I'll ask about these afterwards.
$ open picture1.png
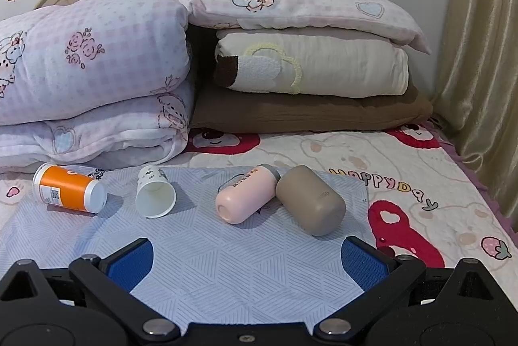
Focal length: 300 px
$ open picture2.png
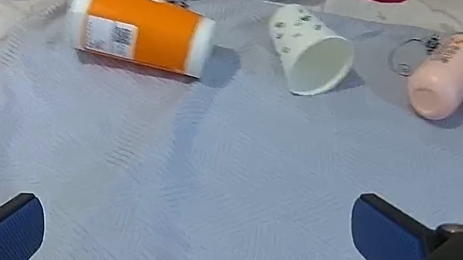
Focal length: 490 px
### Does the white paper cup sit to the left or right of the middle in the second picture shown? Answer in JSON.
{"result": "right"}

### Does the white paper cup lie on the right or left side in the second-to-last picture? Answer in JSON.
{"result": "left"}

